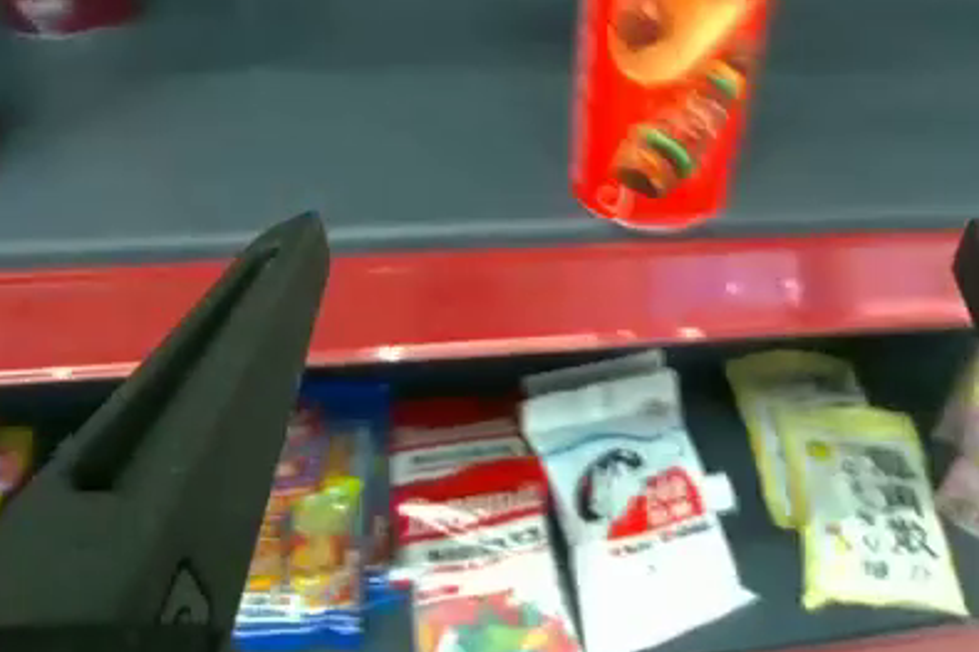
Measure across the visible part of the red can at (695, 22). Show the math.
True size ≈ 6.1 cm
Endpoints: (584, 11), (764, 29)
Size in pixels = sqrt((764 - 584)^2 + (29 - 11)^2) = 181 px
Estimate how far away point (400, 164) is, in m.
0.34
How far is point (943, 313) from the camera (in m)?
0.34
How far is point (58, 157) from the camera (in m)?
0.33
